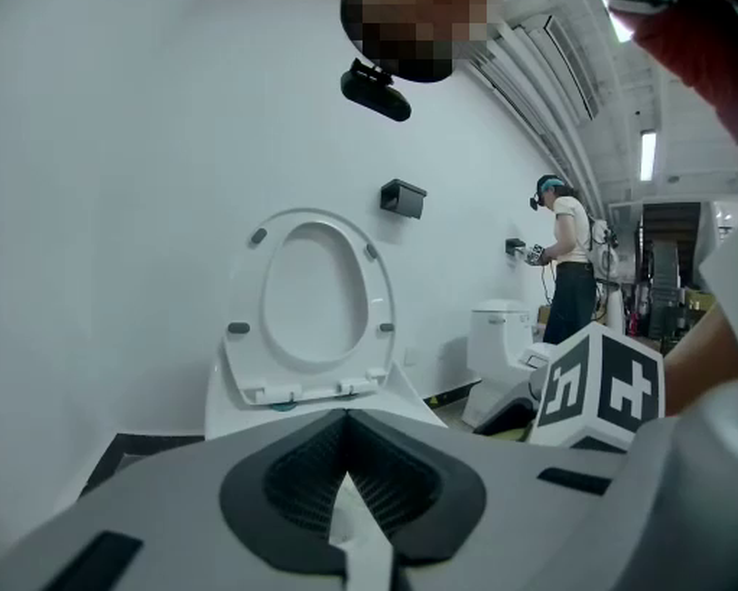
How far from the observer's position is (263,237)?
0.394 metres

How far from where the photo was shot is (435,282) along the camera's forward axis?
1089mm

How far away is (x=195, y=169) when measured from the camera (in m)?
0.532

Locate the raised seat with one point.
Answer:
[311, 302]

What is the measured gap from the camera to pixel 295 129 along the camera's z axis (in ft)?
2.277

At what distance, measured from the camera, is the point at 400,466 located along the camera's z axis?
0.220 feet

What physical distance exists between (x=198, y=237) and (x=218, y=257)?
0.093 meters

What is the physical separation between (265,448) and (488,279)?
155.0cm

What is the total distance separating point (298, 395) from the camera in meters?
0.373

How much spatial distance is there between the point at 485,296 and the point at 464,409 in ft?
2.355

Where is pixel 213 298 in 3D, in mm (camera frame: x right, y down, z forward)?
(-493, 6, 596)

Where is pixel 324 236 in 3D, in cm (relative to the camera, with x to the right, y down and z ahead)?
(-10.1, -13.5, 48.0)

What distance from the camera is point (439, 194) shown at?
108.8 cm

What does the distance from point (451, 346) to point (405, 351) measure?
1.135ft

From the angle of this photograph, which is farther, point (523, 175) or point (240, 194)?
point (523, 175)

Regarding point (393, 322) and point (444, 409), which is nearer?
point (393, 322)

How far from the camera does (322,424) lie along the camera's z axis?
0.089 metres

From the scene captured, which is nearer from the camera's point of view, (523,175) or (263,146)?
(263,146)
